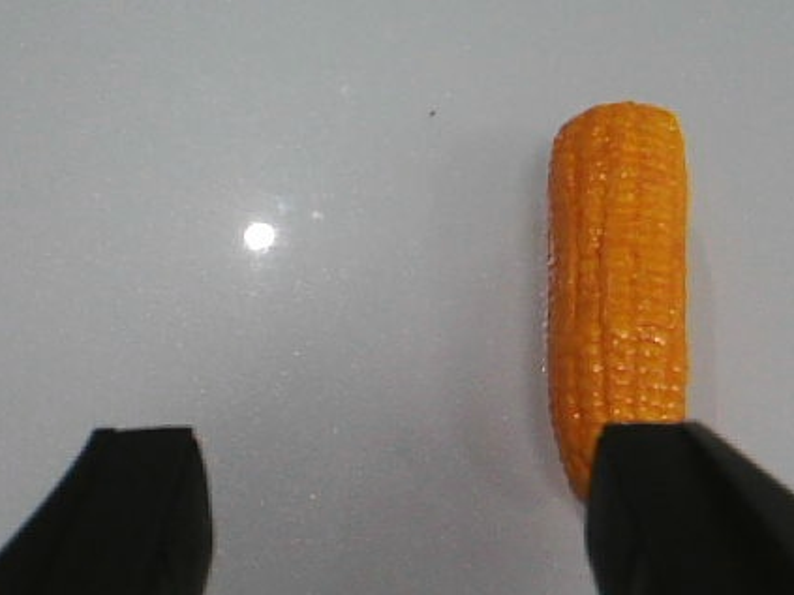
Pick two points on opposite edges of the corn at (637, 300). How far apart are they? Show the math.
Physical size: about 4.1 cm
Edge pixels: (547, 299), (687, 301)
Size in pixels = sqrt((687 - 547)^2 + (301 - 299)^2) = 140 px
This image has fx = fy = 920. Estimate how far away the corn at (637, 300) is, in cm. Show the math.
Depth = focal length * physical size / size in pixels = 920 * 4.1 / 140 = 26.9 cm
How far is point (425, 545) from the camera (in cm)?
28.0
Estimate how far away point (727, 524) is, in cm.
9.3
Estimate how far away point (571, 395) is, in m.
0.268
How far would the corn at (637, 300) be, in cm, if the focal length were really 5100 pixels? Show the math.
Depth = focal length * physical size / size in pixels = 5100 * 4.1 / 140 = 149.4 cm
